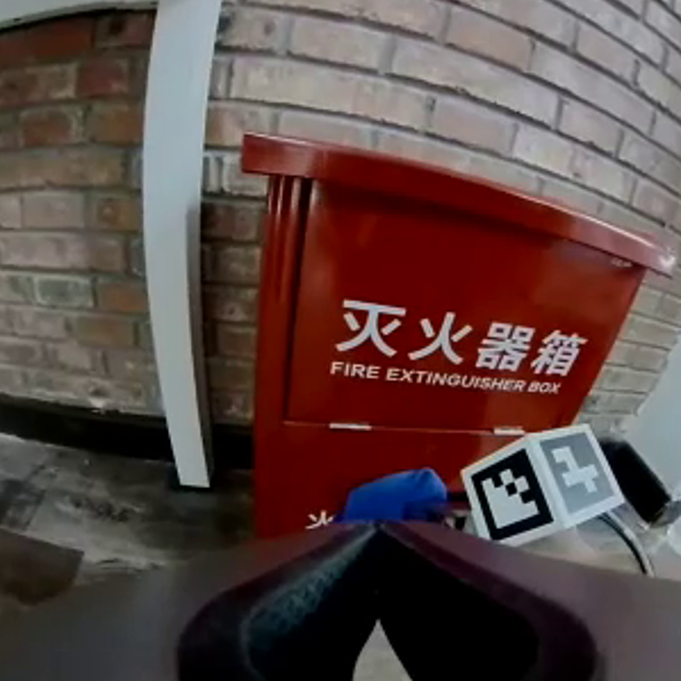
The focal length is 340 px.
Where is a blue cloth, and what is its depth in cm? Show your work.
Pixel: (411, 495)
Edge pixels: (349, 495), (447, 495)
Span in the image = 447 - 349 = 98 px
Real span ≈ 10.1 cm
Depth = focal length · real span / span in the image = 340 · 10.1 / 98 = 35.0 cm
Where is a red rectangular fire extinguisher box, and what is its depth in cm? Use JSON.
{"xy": [440, 313], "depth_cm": 25.8}
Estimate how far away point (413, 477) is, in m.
0.341
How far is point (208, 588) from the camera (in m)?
0.060
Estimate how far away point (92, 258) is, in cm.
39.2
